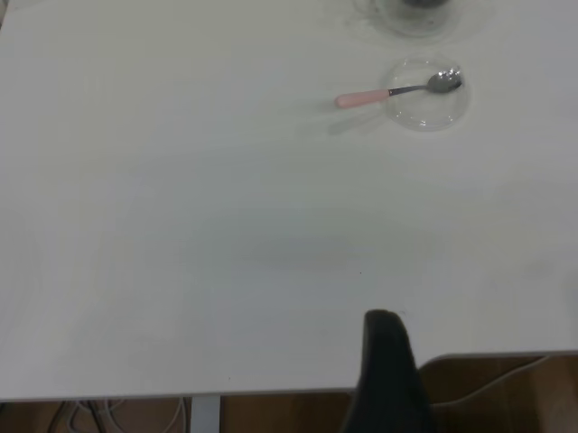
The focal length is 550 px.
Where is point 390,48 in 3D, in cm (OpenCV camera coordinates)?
(10.2, -18.8, 59.5)

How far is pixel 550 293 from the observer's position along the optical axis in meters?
0.479

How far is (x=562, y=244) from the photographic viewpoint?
497 millimetres

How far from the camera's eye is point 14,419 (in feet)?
4.131

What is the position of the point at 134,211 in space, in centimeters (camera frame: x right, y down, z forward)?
(-15.1, -1.1, 52.1)

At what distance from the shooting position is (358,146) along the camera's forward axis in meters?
0.545

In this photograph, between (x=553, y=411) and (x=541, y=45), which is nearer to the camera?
(x=541, y=45)

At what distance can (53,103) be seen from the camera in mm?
574

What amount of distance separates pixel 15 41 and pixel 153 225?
28.2cm

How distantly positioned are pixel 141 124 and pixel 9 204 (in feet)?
0.475

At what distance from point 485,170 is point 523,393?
837mm

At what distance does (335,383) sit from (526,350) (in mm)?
160

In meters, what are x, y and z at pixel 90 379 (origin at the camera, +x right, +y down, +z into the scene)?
(-0.167, 0.128, 0.457)

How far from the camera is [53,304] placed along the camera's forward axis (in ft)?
1.591

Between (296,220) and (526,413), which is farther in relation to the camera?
(526,413)

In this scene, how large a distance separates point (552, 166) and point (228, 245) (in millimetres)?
314

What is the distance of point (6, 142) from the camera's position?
55.6 centimetres

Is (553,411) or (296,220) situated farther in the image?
(553,411)

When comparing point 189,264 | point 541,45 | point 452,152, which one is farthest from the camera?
point 541,45

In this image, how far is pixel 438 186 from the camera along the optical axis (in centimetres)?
52.5

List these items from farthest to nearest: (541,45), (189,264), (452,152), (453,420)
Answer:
(453,420) → (541,45) → (452,152) → (189,264)

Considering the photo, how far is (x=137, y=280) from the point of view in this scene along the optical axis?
1.615 feet

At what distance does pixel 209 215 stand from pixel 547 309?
1.010ft
